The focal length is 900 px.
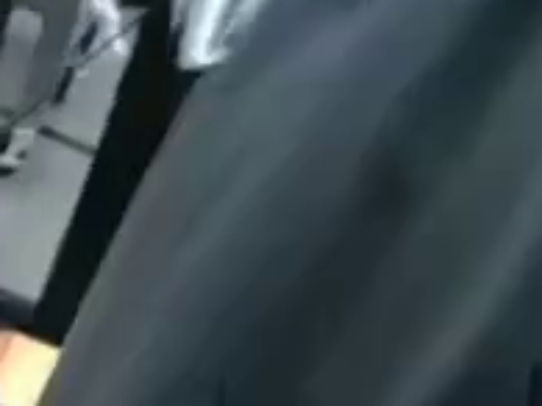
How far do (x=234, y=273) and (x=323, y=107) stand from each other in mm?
22

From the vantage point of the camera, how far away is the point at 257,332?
104 millimetres

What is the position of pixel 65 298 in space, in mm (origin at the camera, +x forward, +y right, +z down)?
(1047, -237, 112)

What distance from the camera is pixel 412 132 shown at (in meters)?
0.10

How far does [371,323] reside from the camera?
0.11 metres

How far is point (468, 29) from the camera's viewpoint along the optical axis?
10.5 cm

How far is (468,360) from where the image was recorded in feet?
0.34

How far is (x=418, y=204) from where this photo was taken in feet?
0.35

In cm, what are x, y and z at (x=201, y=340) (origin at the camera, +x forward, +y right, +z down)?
(10.3, -0.8, 1.6)

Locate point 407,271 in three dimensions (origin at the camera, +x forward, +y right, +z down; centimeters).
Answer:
(10.6, 1.6, 0.8)

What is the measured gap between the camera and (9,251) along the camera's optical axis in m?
2.09

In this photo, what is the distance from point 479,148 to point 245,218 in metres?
0.03

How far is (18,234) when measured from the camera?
2.16m

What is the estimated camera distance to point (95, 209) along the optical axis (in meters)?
1.02
